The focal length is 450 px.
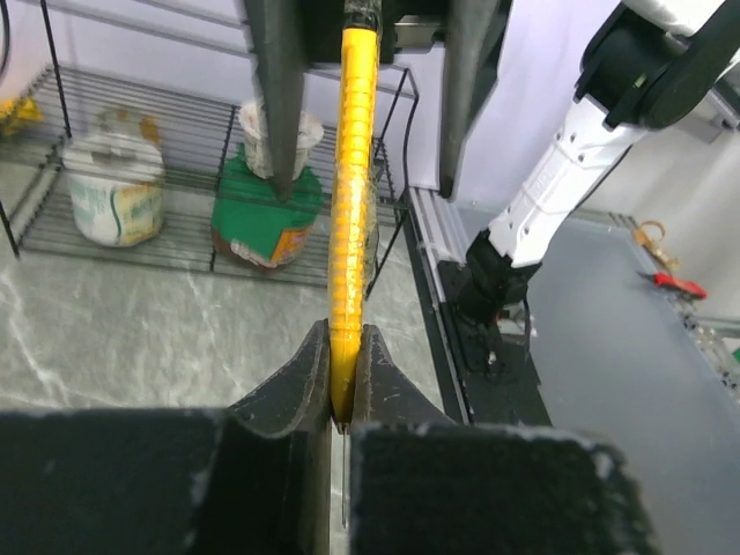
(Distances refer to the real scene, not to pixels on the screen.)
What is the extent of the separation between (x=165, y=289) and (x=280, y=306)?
0.459 ft

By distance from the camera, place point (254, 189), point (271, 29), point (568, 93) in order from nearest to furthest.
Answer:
point (271, 29) < point (254, 189) < point (568, 93)

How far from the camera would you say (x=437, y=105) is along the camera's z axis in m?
0.733

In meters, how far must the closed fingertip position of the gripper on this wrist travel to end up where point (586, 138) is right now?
0.383

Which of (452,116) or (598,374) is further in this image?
(598,374)

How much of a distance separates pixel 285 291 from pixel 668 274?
81.4cm

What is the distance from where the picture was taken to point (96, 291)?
52.0 cm

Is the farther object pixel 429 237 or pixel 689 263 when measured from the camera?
pixel 689 263

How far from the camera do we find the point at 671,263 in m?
0.948

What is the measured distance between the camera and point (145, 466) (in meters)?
0.032

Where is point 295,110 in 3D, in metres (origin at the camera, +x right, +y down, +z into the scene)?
(-0.025, -0.057, 0.152)

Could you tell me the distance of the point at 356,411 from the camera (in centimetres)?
8.0

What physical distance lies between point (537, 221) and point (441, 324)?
0.214 meters

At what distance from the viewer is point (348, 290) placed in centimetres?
11.9

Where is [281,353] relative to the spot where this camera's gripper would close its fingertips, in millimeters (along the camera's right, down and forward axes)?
(-98, 69, 392)

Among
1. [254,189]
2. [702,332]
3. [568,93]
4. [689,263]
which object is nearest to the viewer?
[254,189]

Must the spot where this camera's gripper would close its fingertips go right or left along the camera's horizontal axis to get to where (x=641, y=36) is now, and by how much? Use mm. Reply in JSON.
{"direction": "right", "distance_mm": 229}

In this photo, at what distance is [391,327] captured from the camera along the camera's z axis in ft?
2.029

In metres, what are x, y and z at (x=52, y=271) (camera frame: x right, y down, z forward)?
(-0.366, -0.011, 0.519)

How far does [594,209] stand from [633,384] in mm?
476

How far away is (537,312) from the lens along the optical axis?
72.6cm

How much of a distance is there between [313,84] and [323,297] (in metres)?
0.322

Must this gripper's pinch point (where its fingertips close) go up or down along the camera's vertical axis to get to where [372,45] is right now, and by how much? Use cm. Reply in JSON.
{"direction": "up", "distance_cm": 8.0}

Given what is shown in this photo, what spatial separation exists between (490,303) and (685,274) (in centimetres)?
74.0

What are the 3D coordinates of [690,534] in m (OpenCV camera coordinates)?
(0.392, 0.309, 0.545)

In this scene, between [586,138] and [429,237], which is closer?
[586,138]

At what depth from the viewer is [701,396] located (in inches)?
28.20
